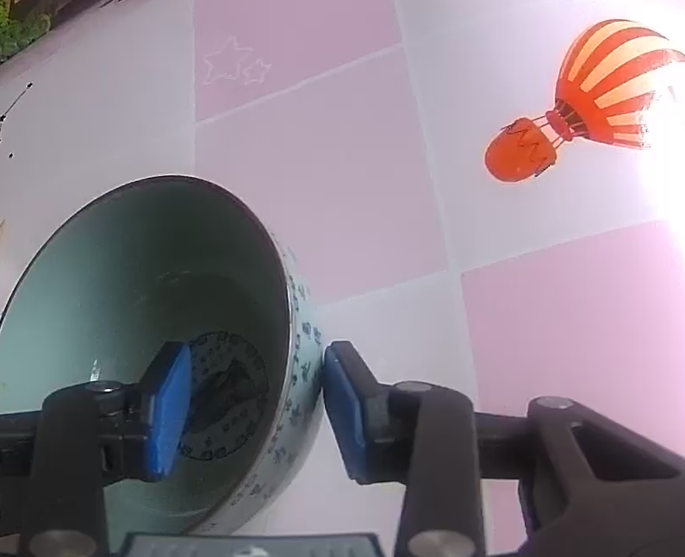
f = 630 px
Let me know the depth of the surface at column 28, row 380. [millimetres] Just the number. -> 171
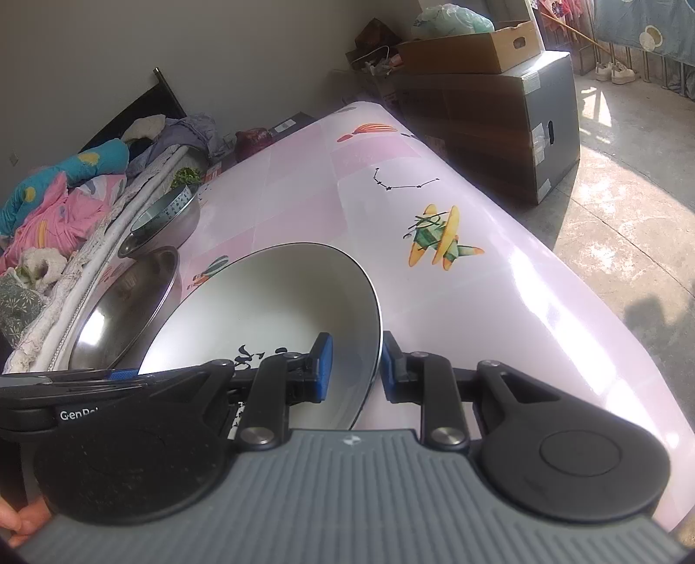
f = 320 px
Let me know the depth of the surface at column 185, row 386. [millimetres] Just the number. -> 75
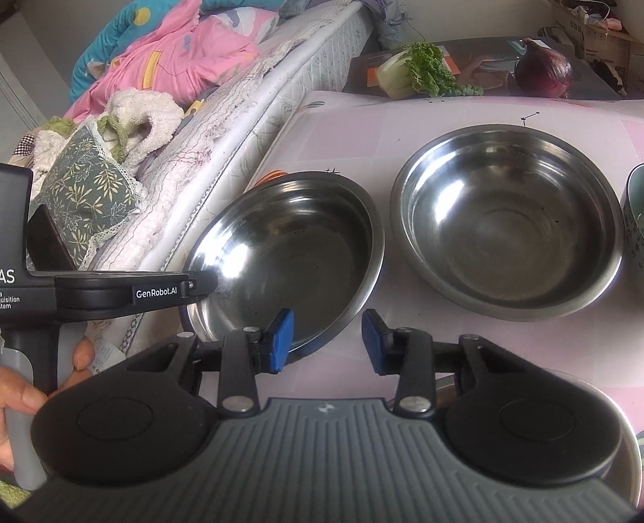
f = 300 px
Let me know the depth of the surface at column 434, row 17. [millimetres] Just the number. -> 1188
